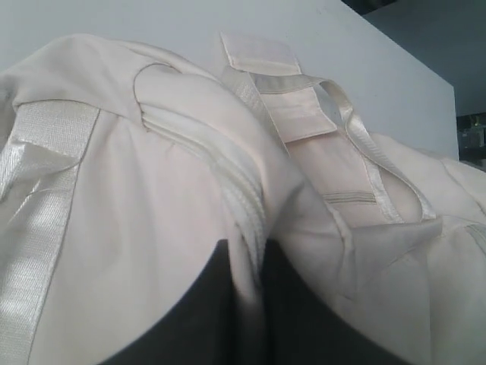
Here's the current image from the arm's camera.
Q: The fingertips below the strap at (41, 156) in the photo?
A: Yes.
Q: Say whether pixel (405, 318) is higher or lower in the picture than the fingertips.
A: In the picture, pixel (405, 318) appears lower than the fingertips.
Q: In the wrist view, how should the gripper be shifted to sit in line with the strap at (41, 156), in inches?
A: Go 4.3 in left and 0.2 in up.
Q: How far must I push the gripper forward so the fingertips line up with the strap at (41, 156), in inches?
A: 3.5 in.
